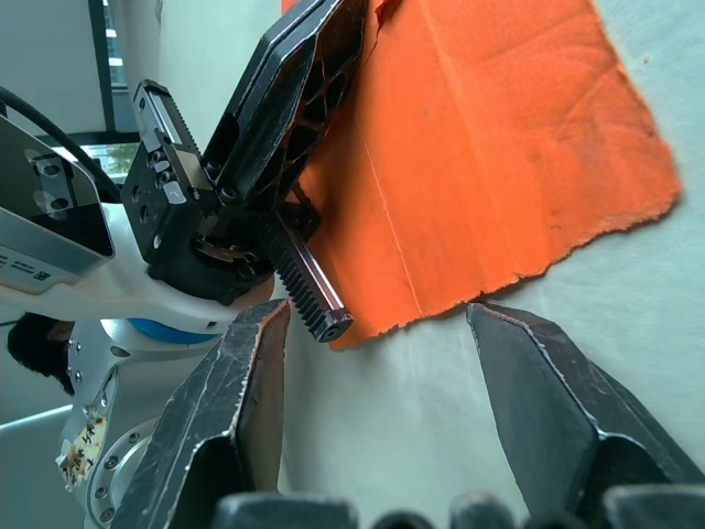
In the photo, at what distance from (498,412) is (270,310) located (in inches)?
2.08

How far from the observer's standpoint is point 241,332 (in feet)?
0.254

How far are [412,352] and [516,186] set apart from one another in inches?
2.58

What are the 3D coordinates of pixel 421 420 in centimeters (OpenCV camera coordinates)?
(2.2, 5.2, 14.0)

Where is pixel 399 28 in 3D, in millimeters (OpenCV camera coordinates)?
(12, -60, 109)

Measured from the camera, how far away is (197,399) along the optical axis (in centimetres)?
6.4

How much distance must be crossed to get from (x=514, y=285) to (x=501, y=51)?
0.050 meters

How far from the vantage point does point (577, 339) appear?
0.088 m

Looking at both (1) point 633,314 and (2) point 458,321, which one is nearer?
(1) point 633,314

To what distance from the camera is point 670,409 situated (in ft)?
0.249

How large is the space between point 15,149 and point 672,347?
0.559ft

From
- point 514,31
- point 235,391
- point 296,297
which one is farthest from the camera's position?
point 296,297

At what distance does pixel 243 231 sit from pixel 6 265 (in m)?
0.067

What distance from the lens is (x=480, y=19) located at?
90mm

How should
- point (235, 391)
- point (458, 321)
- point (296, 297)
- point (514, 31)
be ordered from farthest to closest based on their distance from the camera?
point (296, 297), point (458, 321), point (514, 31), point (235, 391)

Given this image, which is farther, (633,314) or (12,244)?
(12,244)

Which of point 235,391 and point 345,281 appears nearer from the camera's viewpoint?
point 235,391

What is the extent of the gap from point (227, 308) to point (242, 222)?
37 mm

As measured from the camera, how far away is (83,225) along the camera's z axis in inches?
4.73

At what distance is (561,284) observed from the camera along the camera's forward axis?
89mm

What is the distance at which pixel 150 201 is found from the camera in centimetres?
13.1

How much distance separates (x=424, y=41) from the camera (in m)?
0.104

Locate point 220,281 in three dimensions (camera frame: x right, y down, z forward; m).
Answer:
(-0.045, 0.007, 0.147)
